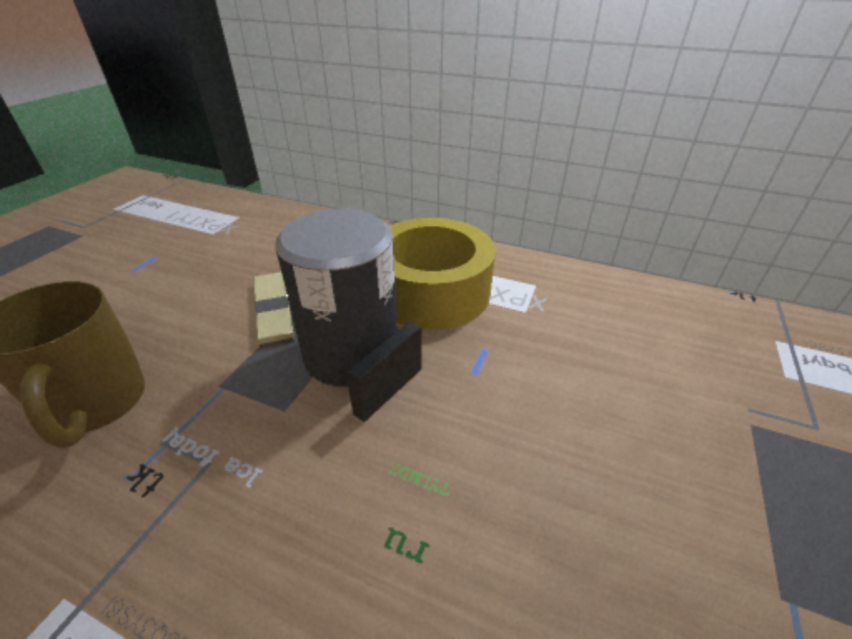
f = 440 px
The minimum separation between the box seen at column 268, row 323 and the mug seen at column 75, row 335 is 8.1 centimetres.
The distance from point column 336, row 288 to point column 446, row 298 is 11.5 centimetres.
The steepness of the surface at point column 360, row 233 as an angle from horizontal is 0 deg.
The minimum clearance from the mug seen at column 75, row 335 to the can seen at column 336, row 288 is 11.0 centimetres.
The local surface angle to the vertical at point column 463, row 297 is 0 deg.
